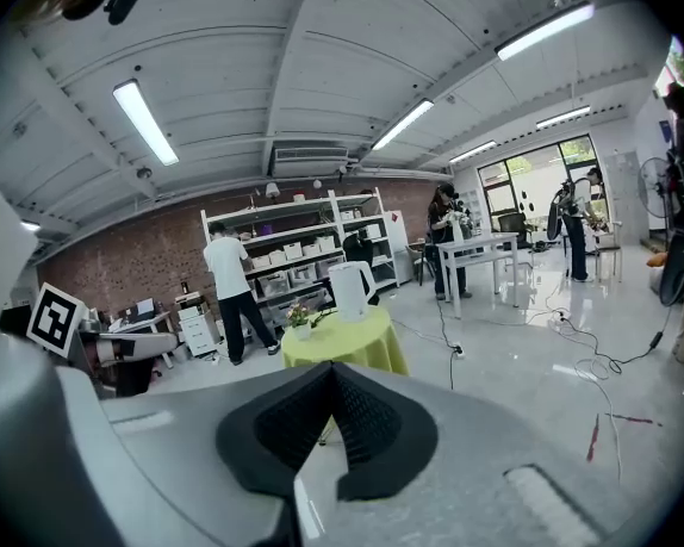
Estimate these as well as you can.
Query: Any idea how far the spot at column 329, row 168 is from the spot at column 265, row 162 (feet)? Reply in plain English.
Result: Roughly 3.9 feet.
Query: From where the camera is, is the spot at column 217, row 182 the more distant one compared to the spot at column 329, row 168?
Result: No.
Query: Which sits further from the lens, the spot at column 312, row 191 or the spot at column 265, row 162? Reply in plain English.
Result: The spot at column 312, row 191 is farther.
Query: Which is the closer of the two, the spot at column 448, row 176 or the spot at column 223, row 253? Reply in plain English.
Result: Closer: the spot at column 223, row 253
Query: The spot at column 247, row 161: less than 12 feet from camera?
Result: Yes.
Query: I need the actual distance from the spot at column 223, row 253 to the spot at column 312, row 191, not the on-screen one. Give it in feet. Reply in plain English.
Result: About 7.1 feet, straight-line.
